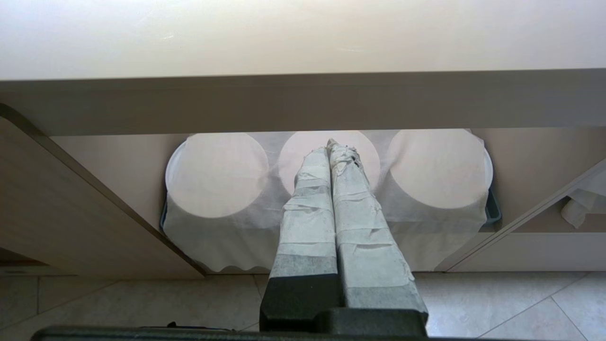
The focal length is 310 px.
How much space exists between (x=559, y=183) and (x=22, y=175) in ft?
2.927

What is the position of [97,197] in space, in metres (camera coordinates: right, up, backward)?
(-0.350, -0.042, -0.513)

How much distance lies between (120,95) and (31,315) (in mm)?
1155

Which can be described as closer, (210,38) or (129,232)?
(210,38)

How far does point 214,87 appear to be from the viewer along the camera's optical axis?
0.304 m

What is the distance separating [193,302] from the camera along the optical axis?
1020 millimetres

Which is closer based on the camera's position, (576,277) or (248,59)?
(248,59)

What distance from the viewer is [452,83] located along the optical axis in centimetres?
30.4

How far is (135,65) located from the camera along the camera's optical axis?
301mm

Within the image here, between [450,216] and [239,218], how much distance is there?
18.46 inches

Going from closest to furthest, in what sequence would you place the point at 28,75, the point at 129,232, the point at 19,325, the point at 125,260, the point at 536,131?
the point at 28,75 → the point at 536,131 → the point at 129,232 → the point at 125,260 → the point at 19,325

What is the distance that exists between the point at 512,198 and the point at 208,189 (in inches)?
26.75

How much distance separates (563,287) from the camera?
105.1 centimetres

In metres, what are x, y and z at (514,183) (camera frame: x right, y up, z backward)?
(0.457, -0.023, -0.647)

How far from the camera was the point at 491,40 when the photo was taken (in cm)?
31.1

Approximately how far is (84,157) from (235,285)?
0.723 metres

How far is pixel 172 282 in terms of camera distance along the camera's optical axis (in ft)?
3.465

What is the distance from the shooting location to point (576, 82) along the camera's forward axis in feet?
1.010

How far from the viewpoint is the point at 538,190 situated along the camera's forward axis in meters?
0.590

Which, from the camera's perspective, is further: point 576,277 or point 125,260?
point 576,277

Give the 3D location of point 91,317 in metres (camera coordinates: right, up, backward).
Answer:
(-0.707, -0.484, -1.005)

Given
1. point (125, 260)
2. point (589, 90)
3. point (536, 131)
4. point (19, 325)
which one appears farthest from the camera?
point (19, 325)

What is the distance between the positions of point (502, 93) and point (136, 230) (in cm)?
69.2
